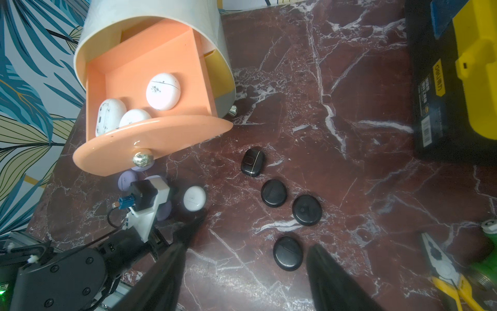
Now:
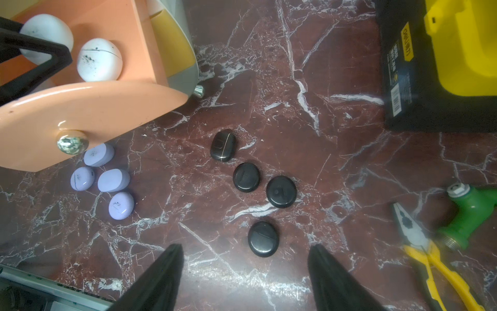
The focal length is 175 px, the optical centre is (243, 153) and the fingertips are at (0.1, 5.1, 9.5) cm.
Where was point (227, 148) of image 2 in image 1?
[256, 165]
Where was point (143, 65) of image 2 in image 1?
[198, 96]
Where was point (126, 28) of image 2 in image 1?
[185, 64]
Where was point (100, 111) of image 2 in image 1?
[168, 136]
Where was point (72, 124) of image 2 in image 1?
[144, 143]
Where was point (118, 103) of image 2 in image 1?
[182, 131]
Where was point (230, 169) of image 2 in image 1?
[258, 184]
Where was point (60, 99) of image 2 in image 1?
[145, 129]
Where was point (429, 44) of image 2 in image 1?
[461, 86]
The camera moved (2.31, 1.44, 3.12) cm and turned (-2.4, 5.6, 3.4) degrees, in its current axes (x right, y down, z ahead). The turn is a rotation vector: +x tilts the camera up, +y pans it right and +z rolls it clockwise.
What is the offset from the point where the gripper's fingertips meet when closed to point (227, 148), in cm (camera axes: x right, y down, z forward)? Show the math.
Match in image 1: (256, 165)
Lens distortion: small, but non-square pixels can throw off triangulation
Estimated depth: about 31.6 cm
Right of the camera: about -3.0 cm
Down from the camera: about -0.7 cm
From the fingertips = (right, down, depth) - fingertips = (-3.0, -0.7, 31.6) - (0.1, 5.1, 9.5) = (-3.1, -5.8, 22.1) cm
Between the fingers? no
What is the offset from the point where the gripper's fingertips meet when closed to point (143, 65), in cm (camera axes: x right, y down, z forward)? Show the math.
Match in image 1: (198, 96)
Lens distortion: small
Corrected for the turn = (198, 96) rotated by (2.4, -5.6, -3.4) degrees = (175, 89)
Parallax in x = 175 - 143 = 32 px
Pixels from centre = 175 - 243 = -68 px
Depth = (focal length * move right - pixels from centre * move ahead) / parallax = (175 * 2.31 - (-68) * 3.12) / 32 = (404.25 - (-212.16)) / 32 = 616.41 / 32 = 19.3 cm
Right of the camera: about -11.2 cm
Down from the camera: about -9.0 cm
From the fingertips = (right, down, depth) - fingertips = (-11.2, -9.0, 19.3) - (0.1, 5.1, 9.5) = (-11.3, -14.1, 9.8) cm
Between the fingers? no
